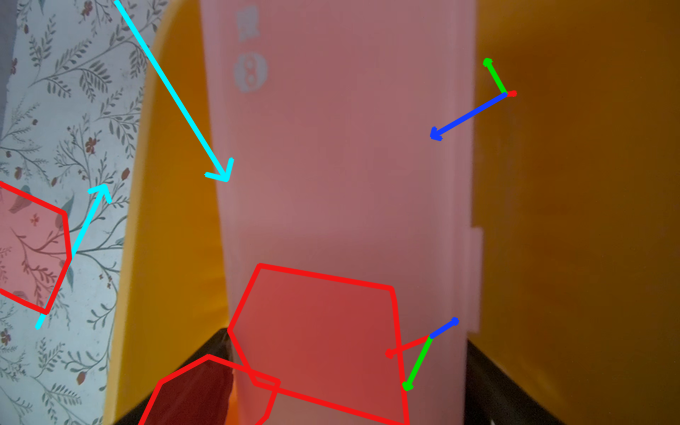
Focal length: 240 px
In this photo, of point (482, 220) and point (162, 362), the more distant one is point (482, 220).
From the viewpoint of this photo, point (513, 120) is 0.111 m away.
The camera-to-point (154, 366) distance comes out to 0.086 m.
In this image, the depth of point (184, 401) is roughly 0.064 m.
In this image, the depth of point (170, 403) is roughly 0.062 m.
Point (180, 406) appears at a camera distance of 0.062 m.
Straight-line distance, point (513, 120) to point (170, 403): 0.161 m.
